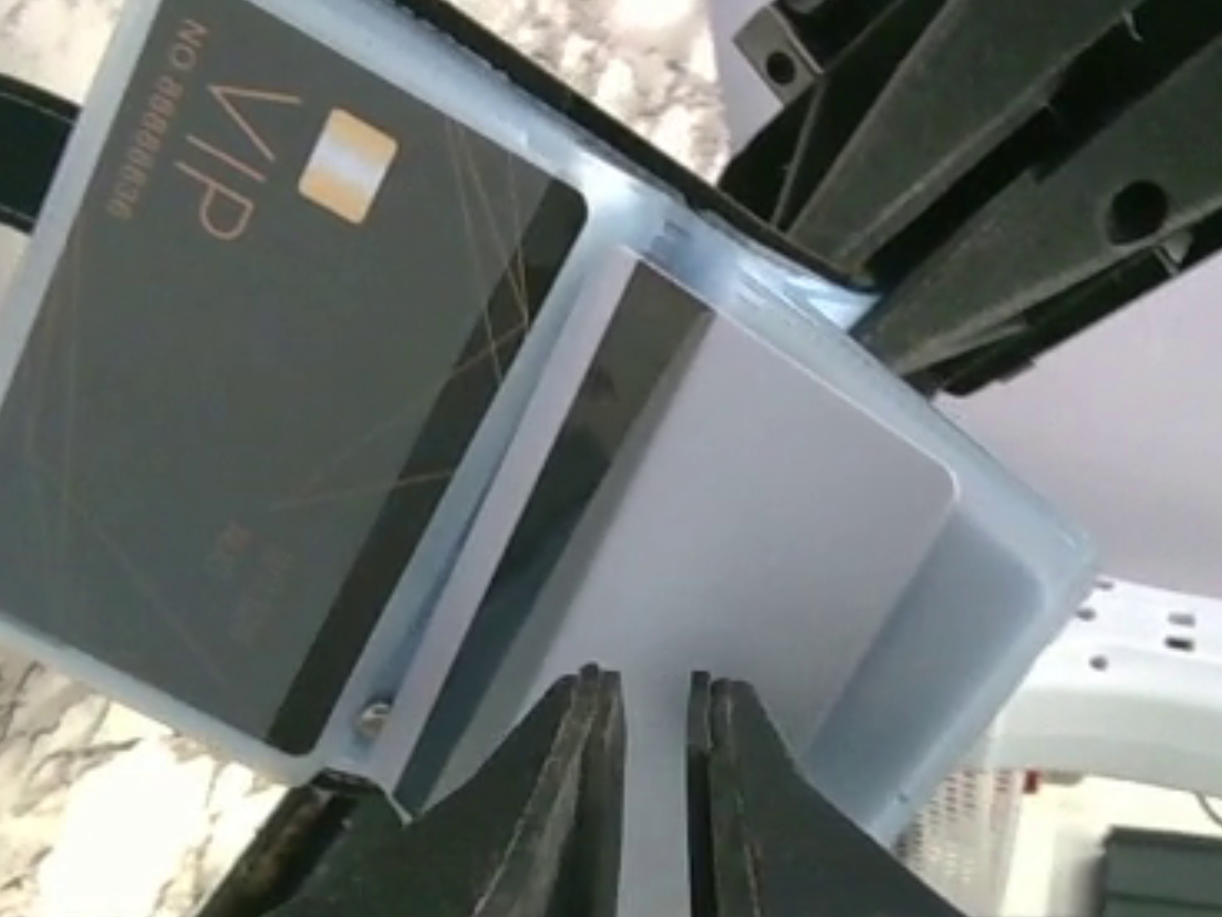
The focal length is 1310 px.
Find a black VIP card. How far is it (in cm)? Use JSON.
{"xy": [300, 274], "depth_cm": 15.1}
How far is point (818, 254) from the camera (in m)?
0.178
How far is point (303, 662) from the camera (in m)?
0.169
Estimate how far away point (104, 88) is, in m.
0.149
